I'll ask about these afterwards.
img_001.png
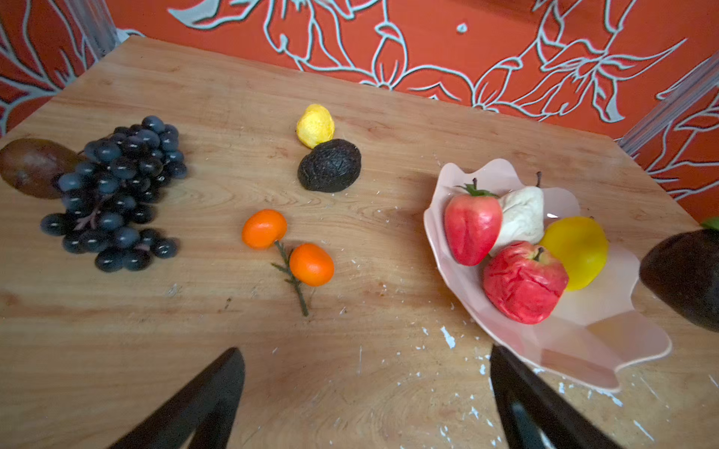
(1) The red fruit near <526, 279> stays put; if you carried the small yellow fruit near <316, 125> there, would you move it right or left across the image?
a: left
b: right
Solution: b
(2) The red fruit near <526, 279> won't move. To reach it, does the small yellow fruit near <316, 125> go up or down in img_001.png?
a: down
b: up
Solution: a
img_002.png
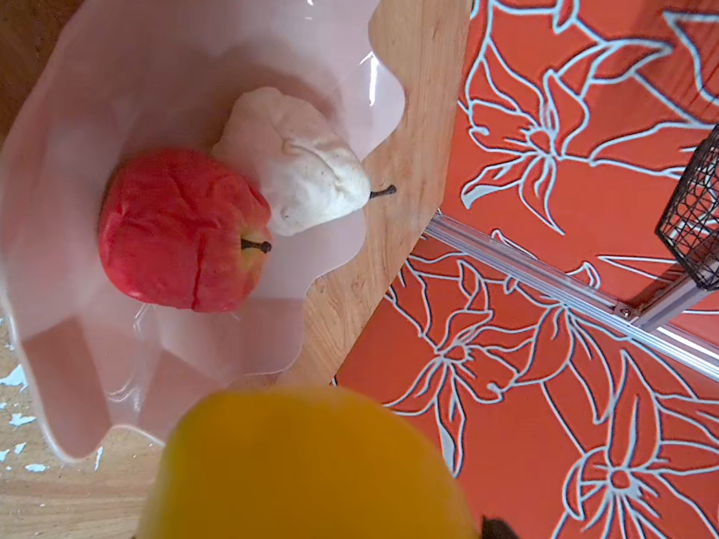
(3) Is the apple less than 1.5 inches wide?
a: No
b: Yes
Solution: a
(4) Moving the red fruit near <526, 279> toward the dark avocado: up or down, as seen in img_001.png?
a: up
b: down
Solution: a
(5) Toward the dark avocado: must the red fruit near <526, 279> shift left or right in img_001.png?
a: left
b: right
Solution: a
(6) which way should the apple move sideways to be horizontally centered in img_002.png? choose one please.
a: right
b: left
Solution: a
